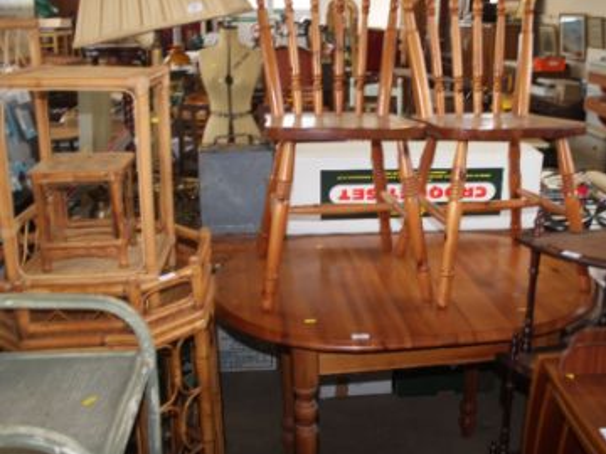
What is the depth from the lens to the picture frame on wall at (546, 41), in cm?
563.9
